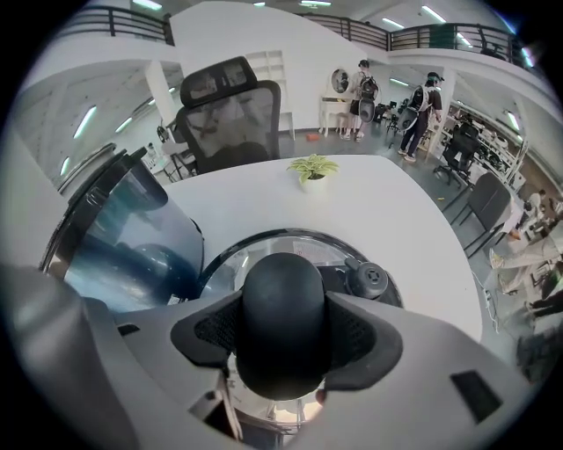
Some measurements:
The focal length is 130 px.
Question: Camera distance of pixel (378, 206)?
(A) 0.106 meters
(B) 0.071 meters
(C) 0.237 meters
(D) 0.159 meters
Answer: C

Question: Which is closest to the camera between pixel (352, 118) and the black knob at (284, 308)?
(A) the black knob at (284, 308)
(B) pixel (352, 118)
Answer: A

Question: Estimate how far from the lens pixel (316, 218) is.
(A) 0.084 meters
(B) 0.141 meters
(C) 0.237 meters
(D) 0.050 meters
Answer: C

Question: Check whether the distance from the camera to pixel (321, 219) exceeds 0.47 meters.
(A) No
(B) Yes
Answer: A

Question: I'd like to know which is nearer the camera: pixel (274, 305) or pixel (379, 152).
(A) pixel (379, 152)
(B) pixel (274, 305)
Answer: B

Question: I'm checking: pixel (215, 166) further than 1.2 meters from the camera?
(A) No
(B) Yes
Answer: A

